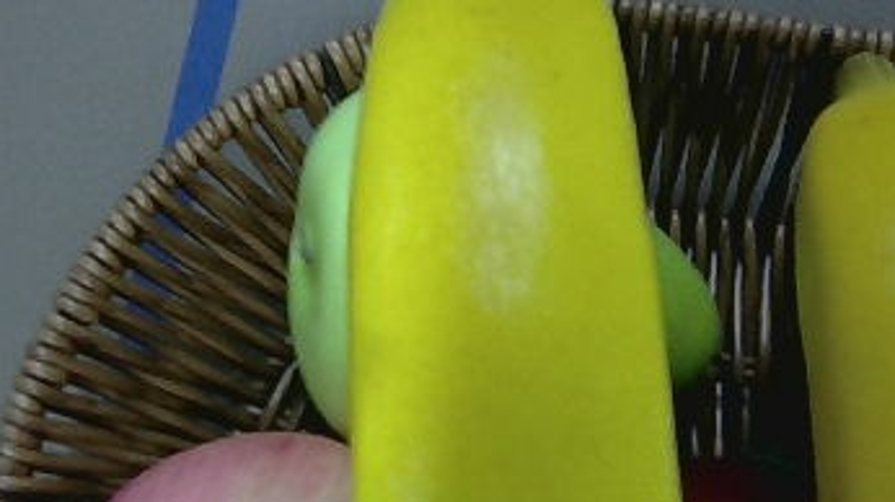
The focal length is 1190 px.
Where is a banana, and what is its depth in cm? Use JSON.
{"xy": [518, 480], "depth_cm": 12.8}
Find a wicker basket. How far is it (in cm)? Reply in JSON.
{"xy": [161, 350], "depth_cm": 25.9}
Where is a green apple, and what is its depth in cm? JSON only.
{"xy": [316, 265], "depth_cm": 20.8}
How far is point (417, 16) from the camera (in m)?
0.157
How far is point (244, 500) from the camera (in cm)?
21.0
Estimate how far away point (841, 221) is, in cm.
19.4
